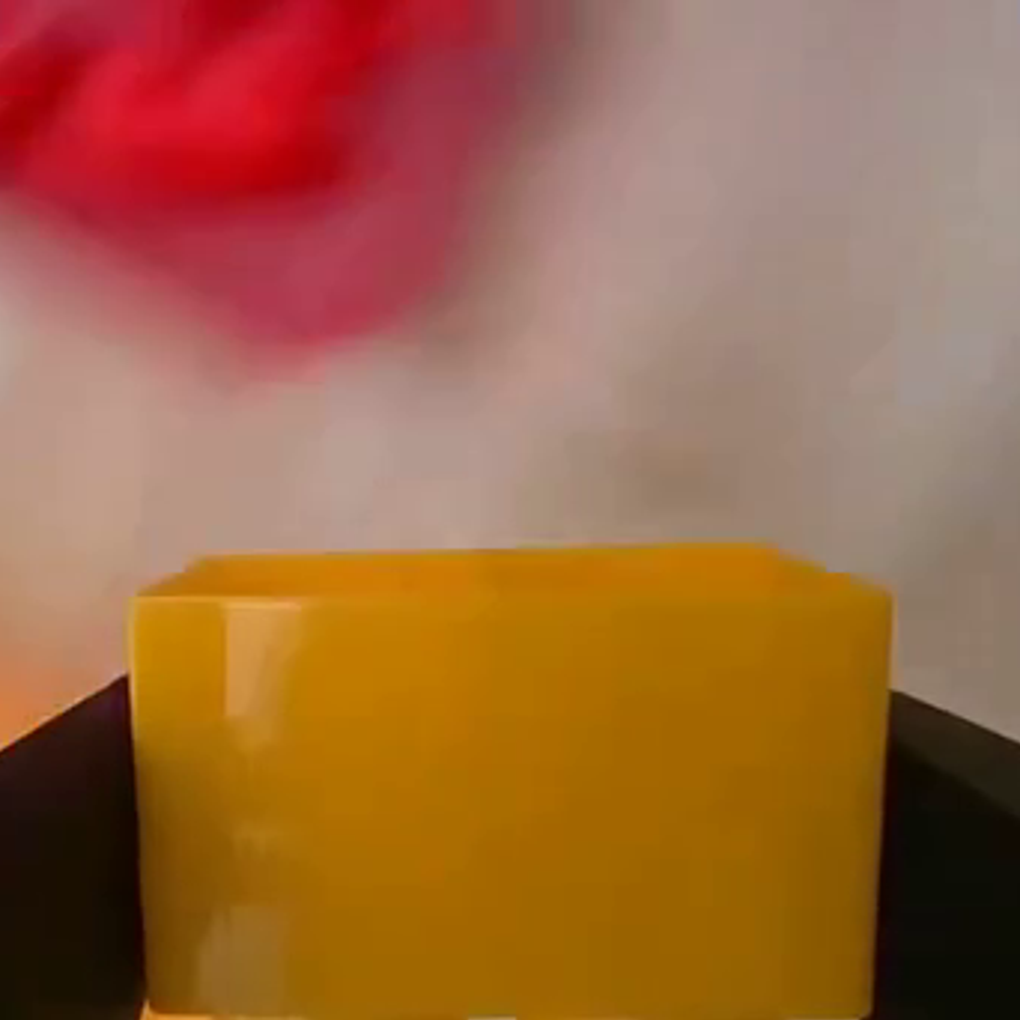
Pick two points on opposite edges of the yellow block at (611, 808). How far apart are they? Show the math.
Actual size: about 5.9 cm
Edges: (138, 808), (881, 808)
Size in the image = 881 - 138 = 743 px
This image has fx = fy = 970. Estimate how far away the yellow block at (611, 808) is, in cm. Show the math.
Depth = focal length * actual size / size in the image = 970 * 5.9 / 743 = 7.7 cm
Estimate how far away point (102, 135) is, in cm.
21.9
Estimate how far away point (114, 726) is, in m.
0.084
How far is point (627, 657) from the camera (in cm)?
7.2
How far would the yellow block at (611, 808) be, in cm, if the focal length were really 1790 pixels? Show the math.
Depth = focal length * actual size / size in the image = 1790 * 5.9 / 743 = 14.2 cm
